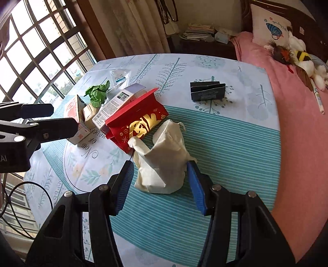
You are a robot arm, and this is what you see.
(1) The spot at pixel (162, 110) — depth? Use centimetres. Round it.
Solution: 19cm.
(2) The crumpled white paper bag near (162, 162) — depth? Use centimetres. Round it.
Solution: 12cm.
(3) The spot at pixel (203, 83) — depth? Use centimetres. Round it.
Solution: 22cm.
(4) The spot at pixel (263, 96) — depth? Use centimetres. Round it.
Solution: 18cm.
(5) The spot at pixel (141, 185) — depth? Use centimetres. Round it.
Solution: 15cm.
(6) The spot at pixel (158, 204) — depth? Use centimetres. Round it.
Solution: 14cm.
